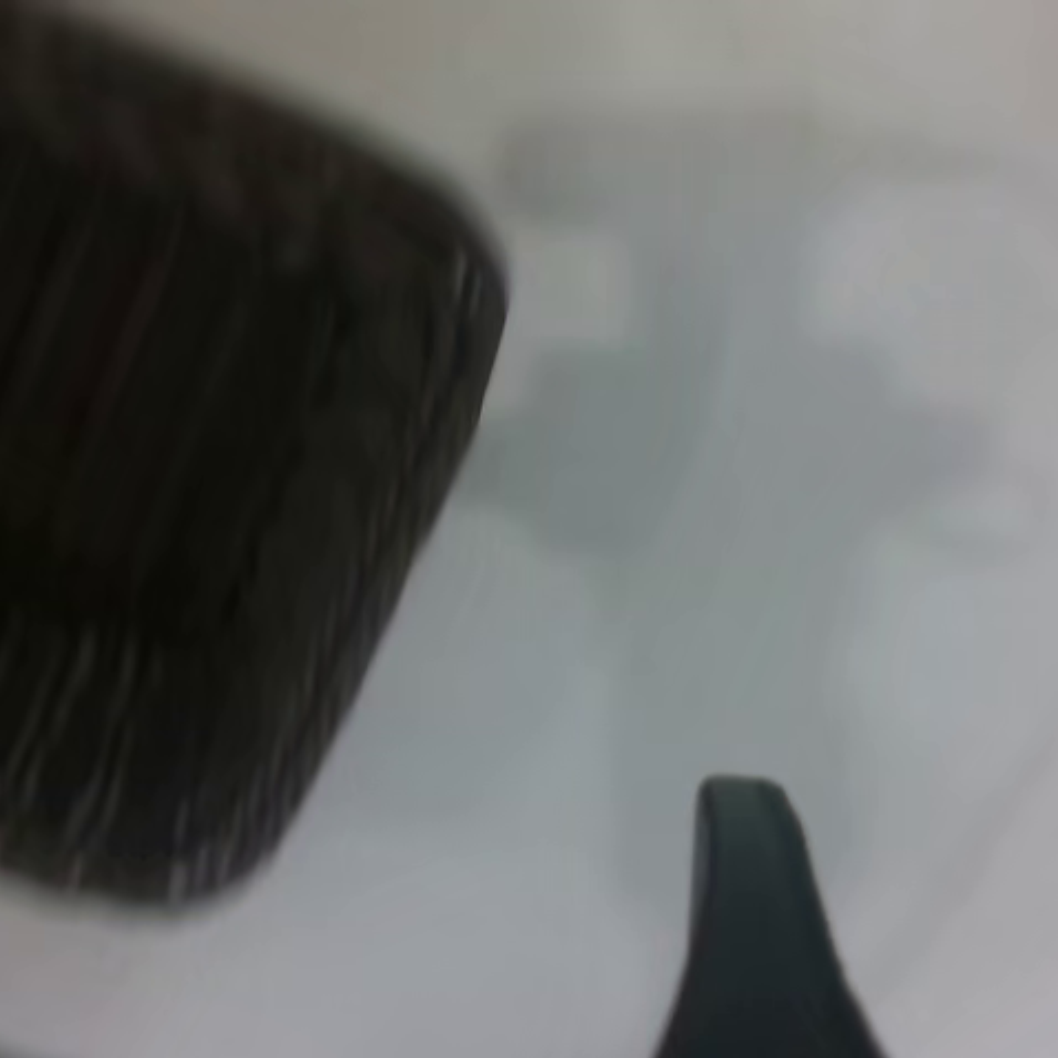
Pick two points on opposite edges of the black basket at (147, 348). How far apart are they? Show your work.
Real span ≈ 19.9 cm
Edges: (150, 58), (150, 899)
Apparent span = 899 - 58 = 841 px
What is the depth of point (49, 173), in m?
0.367
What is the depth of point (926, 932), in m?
0.433
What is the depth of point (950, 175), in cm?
38.4
